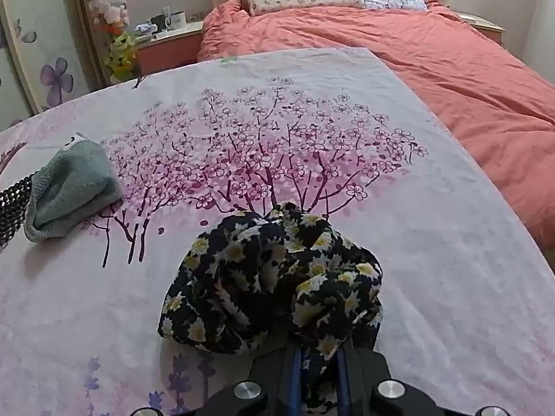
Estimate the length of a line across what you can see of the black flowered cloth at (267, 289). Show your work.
Actual size ≈ 7.3 cm
Edges: (189, 249), (374, 344)
Size in the image = √((374 - 189)² + (344 - 249)²) = 208 px
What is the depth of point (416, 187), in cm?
19.3
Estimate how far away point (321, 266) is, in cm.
11.1
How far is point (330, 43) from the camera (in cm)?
116.8
